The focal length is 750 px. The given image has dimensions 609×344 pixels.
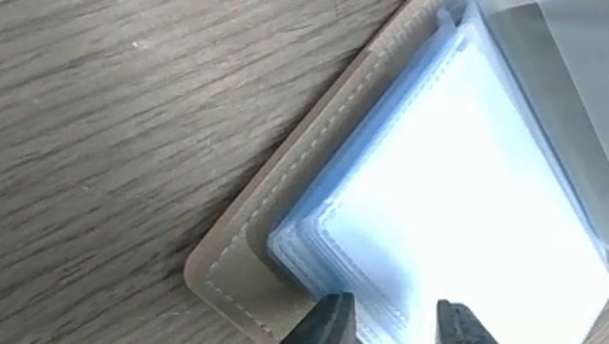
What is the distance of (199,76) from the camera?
136 millimetres

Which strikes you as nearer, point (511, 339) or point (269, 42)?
point (269, 42)

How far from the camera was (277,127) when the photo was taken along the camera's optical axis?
0.15 metres

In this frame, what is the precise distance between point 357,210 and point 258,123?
0.081 feet

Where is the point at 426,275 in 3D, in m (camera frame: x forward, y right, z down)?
(0.154, 0.026, 0.022)

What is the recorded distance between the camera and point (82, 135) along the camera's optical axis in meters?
0.13

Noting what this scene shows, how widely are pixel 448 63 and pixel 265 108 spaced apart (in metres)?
0.04

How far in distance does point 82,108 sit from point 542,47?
0.09m

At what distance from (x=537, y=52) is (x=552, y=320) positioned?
70mm

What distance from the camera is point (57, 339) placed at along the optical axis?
0.13 metres

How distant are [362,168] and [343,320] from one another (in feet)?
0.09

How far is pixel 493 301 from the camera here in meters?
0.17

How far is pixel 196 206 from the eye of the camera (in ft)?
0.46

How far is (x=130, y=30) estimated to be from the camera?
128mm

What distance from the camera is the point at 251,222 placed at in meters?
0.15

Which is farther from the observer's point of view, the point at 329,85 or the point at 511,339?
the point at 511,339

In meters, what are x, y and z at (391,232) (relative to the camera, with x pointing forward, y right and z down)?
(0.147, 0.018, 0.012)

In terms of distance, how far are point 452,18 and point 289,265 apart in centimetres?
6.0

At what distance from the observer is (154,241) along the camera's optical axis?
5.45 inches

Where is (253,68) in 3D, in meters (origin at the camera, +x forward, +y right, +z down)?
(0.141, -0.009, -0.019)
